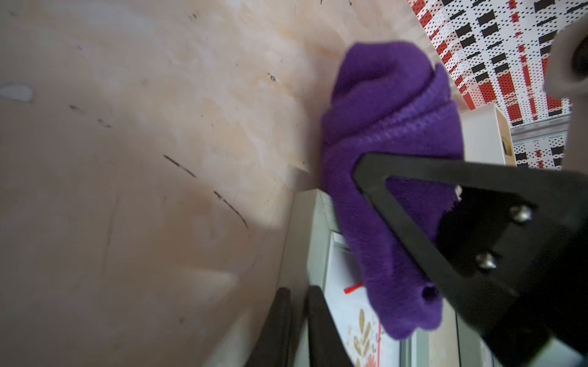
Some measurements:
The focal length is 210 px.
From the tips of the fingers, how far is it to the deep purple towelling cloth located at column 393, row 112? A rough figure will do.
10 cm
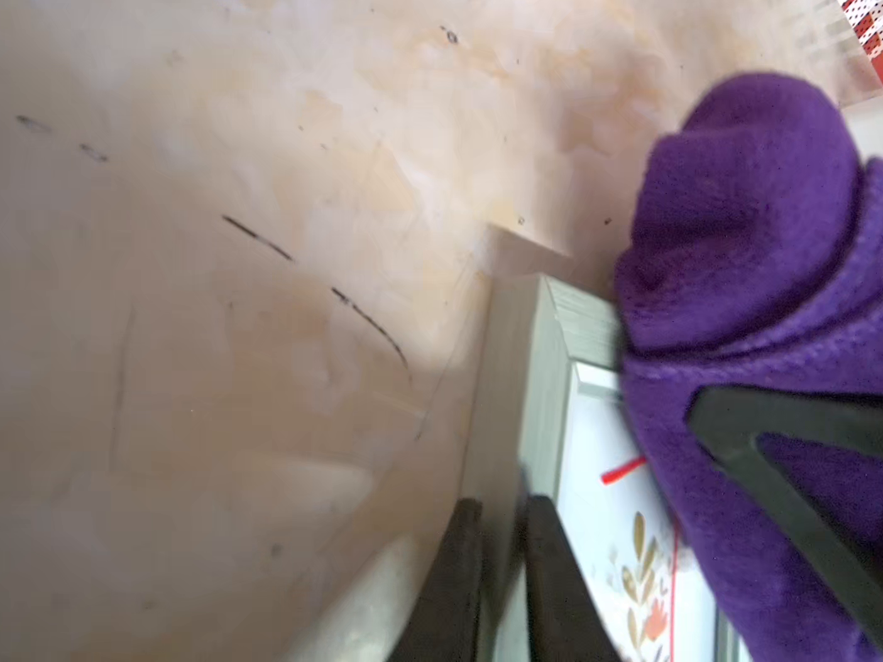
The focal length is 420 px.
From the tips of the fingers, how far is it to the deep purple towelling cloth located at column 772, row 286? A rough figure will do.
8 cm
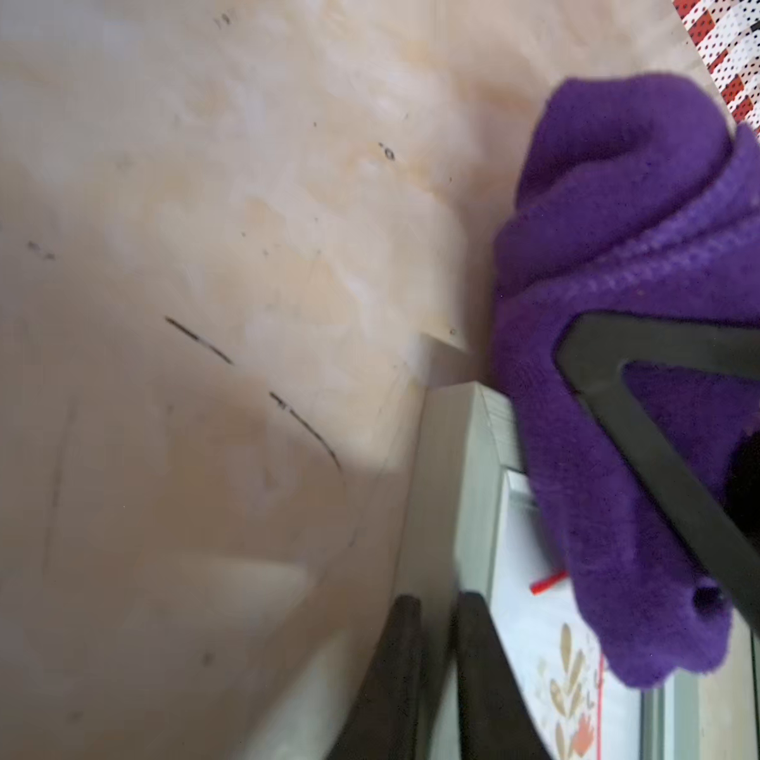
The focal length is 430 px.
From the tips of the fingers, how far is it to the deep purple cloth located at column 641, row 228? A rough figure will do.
10 cm
